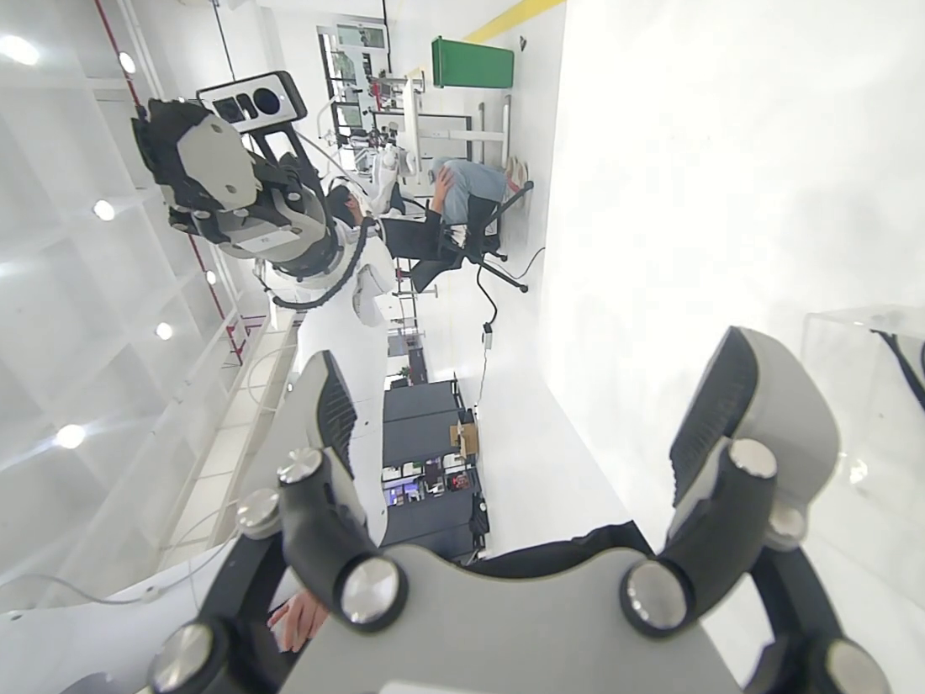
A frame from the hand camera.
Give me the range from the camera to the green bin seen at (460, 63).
216.0 centimeters
